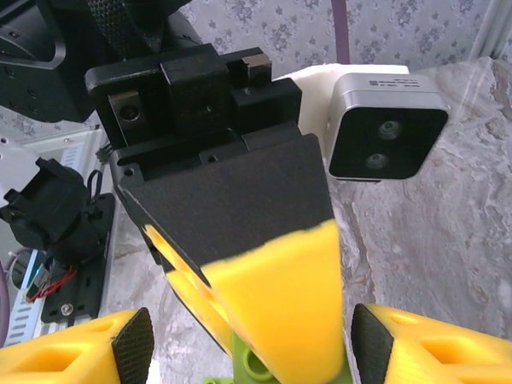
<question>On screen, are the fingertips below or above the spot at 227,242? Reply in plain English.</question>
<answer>In the picture, the fingertips are below the spot at 227,242.</answer>
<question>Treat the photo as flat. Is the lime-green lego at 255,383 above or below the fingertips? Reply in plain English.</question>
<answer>The lime-green lego at 255,383 appears below the fingertips in the photo.</answer>
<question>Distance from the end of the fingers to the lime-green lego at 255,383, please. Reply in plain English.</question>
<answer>About 17mm.</answer>
